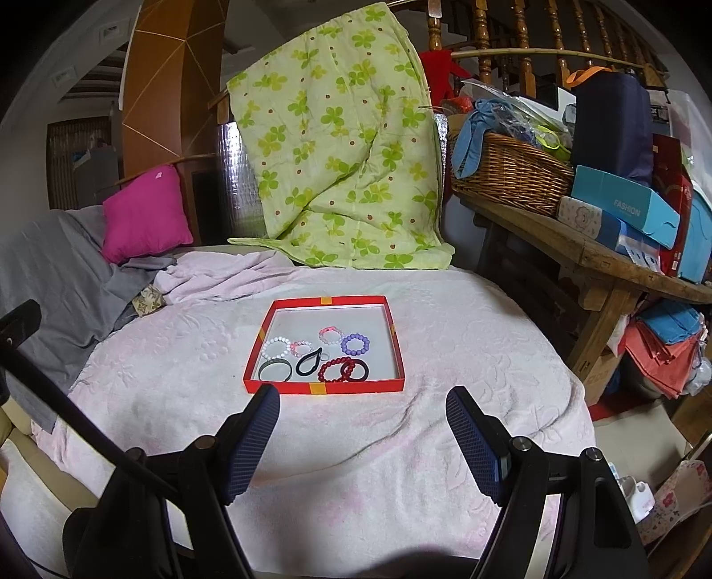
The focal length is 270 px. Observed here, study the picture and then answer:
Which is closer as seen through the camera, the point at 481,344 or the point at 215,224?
the point at 481,344

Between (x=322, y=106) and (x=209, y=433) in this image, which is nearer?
(x=209, y=433)

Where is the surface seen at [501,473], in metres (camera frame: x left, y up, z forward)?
(-0.042, -0.047, 0.063)

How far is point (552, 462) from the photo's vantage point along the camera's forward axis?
62 mm

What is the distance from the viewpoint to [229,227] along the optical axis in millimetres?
1146

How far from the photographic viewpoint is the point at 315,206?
100.5 centimetres

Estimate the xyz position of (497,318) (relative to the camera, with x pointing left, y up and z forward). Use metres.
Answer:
(-0.340, -0.010, 0.625)

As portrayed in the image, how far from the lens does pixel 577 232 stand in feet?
1.70

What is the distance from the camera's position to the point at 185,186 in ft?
2.76

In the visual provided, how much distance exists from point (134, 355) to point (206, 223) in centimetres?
76.8

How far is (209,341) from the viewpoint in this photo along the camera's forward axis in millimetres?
535

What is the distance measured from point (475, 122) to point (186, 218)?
1042 mm

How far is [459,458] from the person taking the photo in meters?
0.33

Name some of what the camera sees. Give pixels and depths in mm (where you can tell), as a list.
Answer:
- red shallow box (392, 344)
- green flowered quilt (343, 134): 887 mm
- dark red bracelet (335, 370)
- black hair tie (309, 361)
- wooden bench (592, 263): 377 mm
- white bracelet (276, 346)

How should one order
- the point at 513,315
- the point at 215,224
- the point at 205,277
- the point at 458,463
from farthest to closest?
the point at 215,224 → the point at 205,277 → the point at 513,315 → the point at 458,463

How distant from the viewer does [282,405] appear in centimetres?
40.5

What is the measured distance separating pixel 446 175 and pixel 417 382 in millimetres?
922

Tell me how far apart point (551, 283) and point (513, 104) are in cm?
58.5
